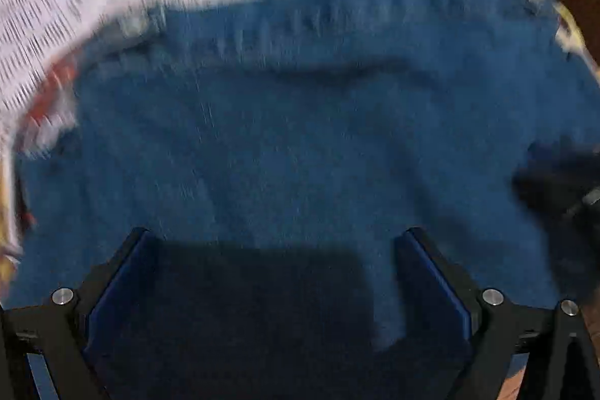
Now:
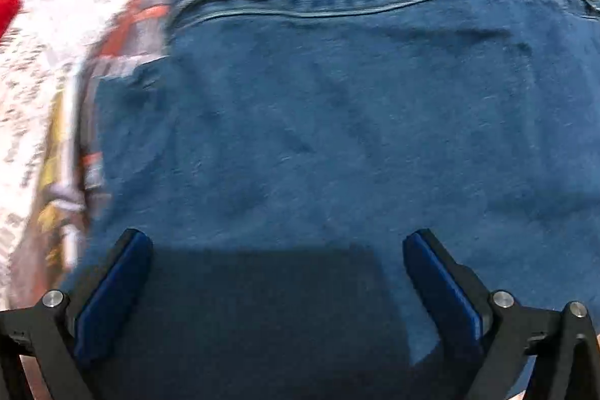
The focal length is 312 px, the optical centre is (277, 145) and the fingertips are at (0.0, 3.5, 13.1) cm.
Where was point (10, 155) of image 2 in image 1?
out of view
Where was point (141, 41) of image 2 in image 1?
[61, 104]
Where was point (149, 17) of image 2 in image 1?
[66, 80]
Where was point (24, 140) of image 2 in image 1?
out of view
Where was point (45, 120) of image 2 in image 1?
out of view
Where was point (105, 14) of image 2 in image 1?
[37, 71]
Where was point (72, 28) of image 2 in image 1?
[12, 84]
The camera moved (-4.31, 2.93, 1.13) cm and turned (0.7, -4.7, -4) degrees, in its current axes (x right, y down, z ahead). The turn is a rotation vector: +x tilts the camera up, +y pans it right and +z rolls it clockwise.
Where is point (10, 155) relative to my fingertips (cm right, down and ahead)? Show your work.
Match in image 1: out of view, so can't triangulate
Estimated depth ≈ 14.5 cm
Right of the camera ≈ -17.1 cm
Down from the camera ≈ 0.7 cm
From the fingertips = (right, down, depth) − fingertips = (-17.1, 0.7, 14.5) − (0.0, 3.5, 13.1) = (-17.1, -2.8, 1.4) cm
Between the fingers? no
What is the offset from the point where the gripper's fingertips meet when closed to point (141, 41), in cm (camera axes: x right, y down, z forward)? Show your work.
Match in image 1: (61, 104)
Lens distortion: large, but it mostly cancels out here
Without the rotation = (61, 104) rotated by (-0.7, 4.7, 4) degrees = (100, 97)
Shift in y = 97 − 41 = 56 px
Pixels from centre = 97 − 145 = -48 px
Depth = (focal length × move down − pixels from centre × move ahead) / shift = (312 × 2.93 − (-48) × 1.13) / 56 = (914.16 − (-54.24)) / 56 = 968.4 / 56 = 17.3 cm
Right of the camera ≈ -8.5 cm
Down from the camera ≈ -6.5 cm
From the fingertips = (right, down, depth) − fingertips = (-8.5, -6.5, 17.3) − (0.0, 3.5, 13.1) = (-8.5, -10.0, 4.2) cm
Between the fingers? no
